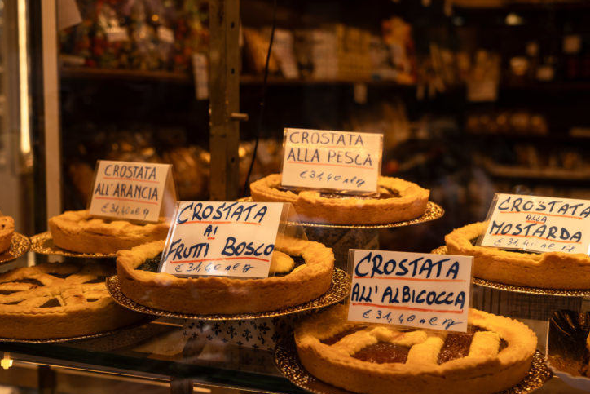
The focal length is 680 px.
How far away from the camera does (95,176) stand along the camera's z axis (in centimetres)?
142

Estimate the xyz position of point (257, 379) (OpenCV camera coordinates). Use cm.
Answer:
(-5, 24, 90)

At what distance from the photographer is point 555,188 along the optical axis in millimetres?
4438

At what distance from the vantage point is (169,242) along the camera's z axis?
3.45 feet

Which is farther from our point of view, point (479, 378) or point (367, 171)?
point (367, 171)

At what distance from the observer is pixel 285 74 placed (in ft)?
8.46

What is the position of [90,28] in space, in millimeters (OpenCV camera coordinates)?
(-609, -499, 2009)

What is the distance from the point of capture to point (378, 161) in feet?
4.47

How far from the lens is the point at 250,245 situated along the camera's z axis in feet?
3.29

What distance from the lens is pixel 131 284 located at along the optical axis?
3.23ft

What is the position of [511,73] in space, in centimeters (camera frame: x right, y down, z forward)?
(139, -80, 444)

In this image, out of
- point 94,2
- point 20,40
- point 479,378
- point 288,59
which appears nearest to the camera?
point 479,378

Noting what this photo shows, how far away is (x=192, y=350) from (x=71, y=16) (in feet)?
4.14

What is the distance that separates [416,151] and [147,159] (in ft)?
5.81

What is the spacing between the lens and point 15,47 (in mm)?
2270

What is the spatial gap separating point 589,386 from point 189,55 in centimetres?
179

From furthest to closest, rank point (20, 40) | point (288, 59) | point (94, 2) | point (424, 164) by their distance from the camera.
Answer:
1. point (424, 164)
2. point (288, 59)
3. point (20, 40)
4. point (94, 2)

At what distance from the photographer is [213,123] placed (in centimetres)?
149

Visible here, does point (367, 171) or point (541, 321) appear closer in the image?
point (541, 321)

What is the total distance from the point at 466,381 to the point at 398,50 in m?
2.91

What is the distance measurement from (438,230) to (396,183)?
0.28 meters

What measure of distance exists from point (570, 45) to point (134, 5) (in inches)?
122

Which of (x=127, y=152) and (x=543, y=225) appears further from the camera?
(x=127, y=152)
